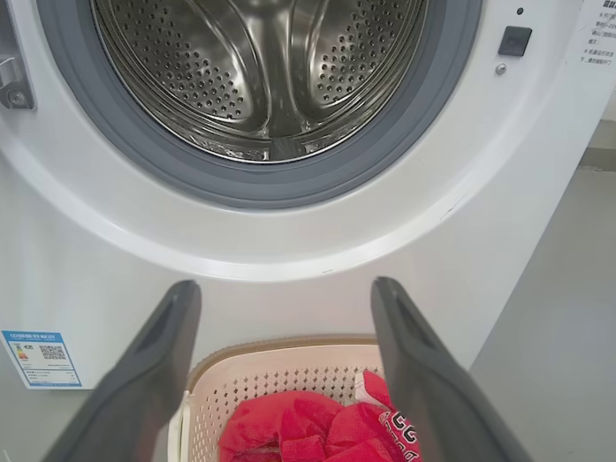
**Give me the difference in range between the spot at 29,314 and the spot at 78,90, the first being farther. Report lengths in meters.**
0.108 meters

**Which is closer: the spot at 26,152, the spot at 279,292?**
the spot at 26,152

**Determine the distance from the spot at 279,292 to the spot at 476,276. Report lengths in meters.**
0.209 meters

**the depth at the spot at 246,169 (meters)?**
0.410 meters

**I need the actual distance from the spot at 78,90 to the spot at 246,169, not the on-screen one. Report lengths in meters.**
0.157 meters

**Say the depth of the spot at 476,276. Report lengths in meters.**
0.469 meters

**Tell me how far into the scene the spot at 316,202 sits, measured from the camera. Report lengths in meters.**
0.417 meters

